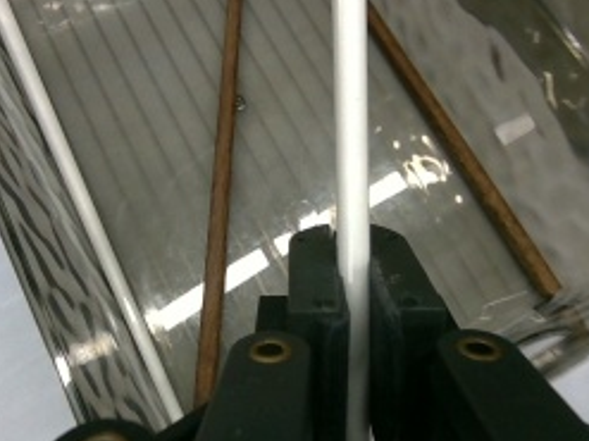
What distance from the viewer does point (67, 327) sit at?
12.6 centimetres

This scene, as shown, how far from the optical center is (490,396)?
0.200ft

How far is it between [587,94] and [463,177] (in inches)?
2.59

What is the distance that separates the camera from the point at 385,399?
83 millimetres

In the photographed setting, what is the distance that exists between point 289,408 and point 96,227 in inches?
6.07

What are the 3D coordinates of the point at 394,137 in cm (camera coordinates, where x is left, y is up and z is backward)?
(-4.1, 3.4, -20.9)

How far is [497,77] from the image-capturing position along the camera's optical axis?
6.84 inches

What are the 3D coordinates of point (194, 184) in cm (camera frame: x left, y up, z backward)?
(3.9, 1.4, -20.2)

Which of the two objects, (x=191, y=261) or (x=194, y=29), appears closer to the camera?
(x=191, y=261)

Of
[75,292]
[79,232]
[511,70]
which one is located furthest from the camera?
[79,232]

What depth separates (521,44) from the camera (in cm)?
15.7

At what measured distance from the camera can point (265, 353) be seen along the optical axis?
0.241 ft

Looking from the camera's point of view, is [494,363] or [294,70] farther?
[294,70]

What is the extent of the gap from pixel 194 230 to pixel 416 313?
0.132 metres

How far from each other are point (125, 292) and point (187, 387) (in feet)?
0.134

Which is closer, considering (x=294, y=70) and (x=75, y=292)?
(x=75, y=292)

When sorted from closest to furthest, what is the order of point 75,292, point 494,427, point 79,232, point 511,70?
point 494,427 → point 75,292 → point 511,70 → point 79,232

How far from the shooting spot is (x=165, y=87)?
0.699 ft

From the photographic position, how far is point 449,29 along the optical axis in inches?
7.30

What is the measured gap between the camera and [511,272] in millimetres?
196

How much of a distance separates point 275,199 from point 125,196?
0.189 ft

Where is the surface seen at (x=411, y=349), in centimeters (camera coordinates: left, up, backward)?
(-1.8, -1.9, -7.7)

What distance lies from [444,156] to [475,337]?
14.5 cm
